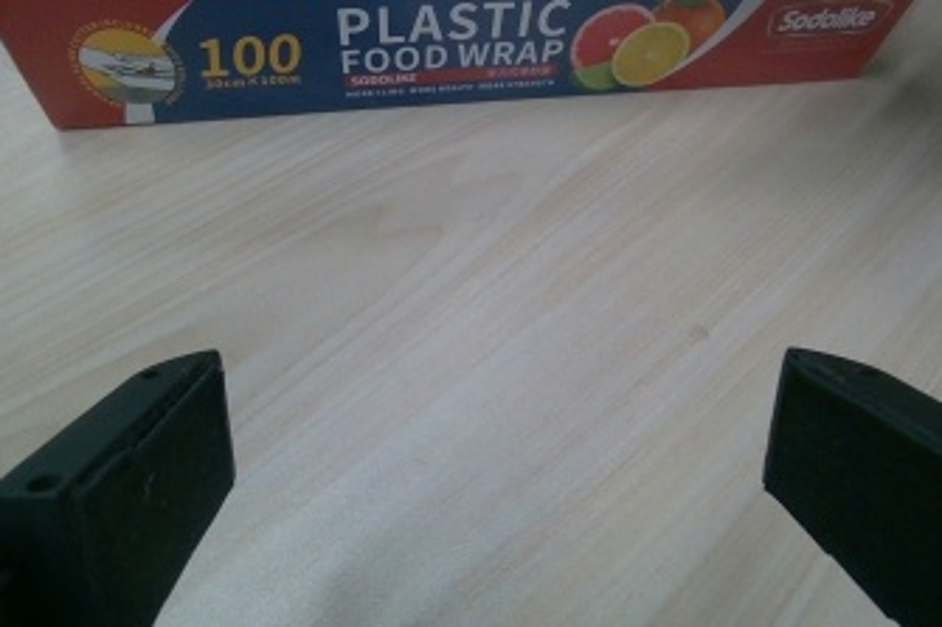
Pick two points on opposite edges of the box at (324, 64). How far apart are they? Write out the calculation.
Physical span ≈ 33.5 cm
Edges: (15, 64), (867, 64)
Span in the image = 867 - 15 = 852 px
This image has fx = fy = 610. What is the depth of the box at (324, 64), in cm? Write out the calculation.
Distance = focal length * physical span / span in the image = 610 * 33.5 / 852 = 24.0 cm
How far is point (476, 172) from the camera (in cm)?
22.8
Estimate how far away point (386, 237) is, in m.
0.211
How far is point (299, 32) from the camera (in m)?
0.215
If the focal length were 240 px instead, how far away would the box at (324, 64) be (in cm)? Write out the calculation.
Distance = focal length * physical span / span in the image = 240 * 33.5 / 852 = 9.4 cm
